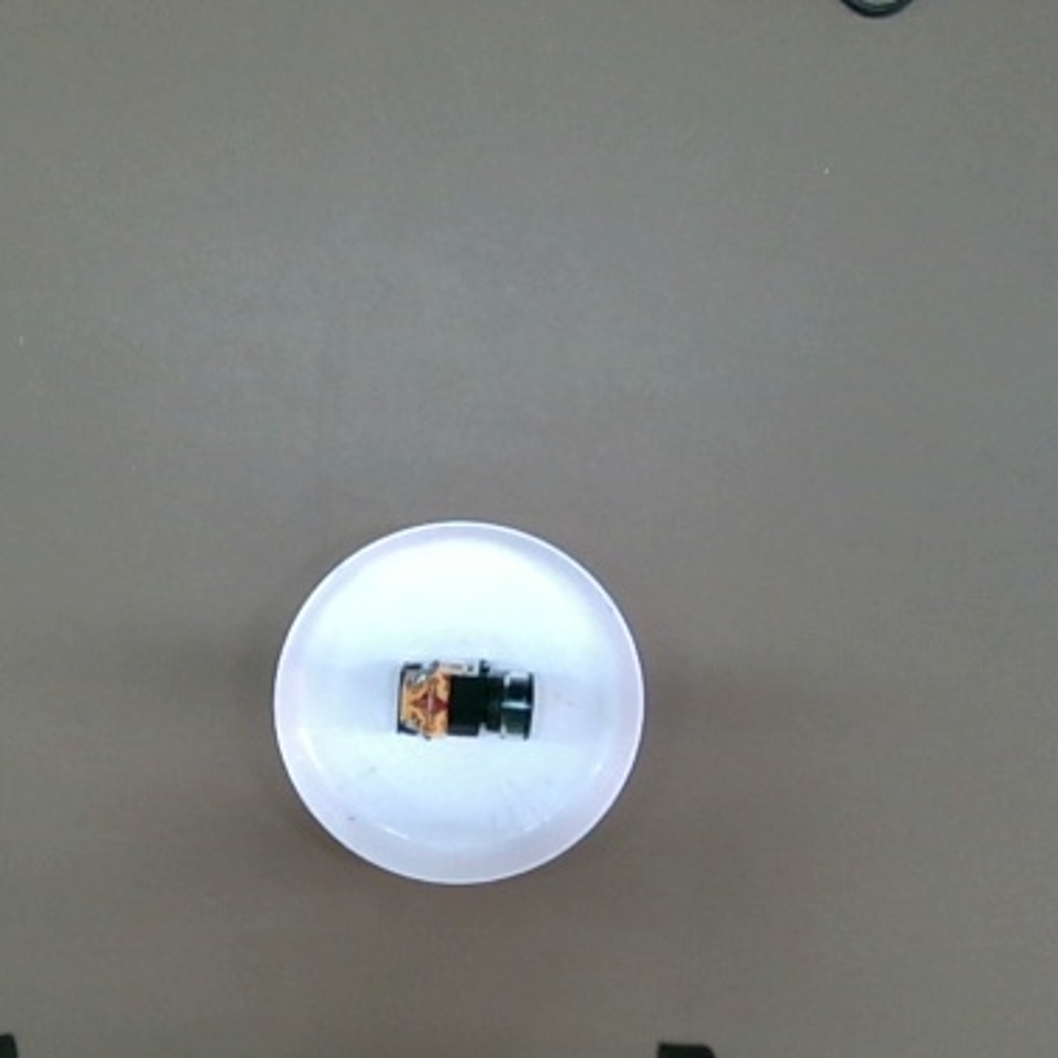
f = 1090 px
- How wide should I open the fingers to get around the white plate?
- 185 mm
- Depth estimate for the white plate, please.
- 569 mm
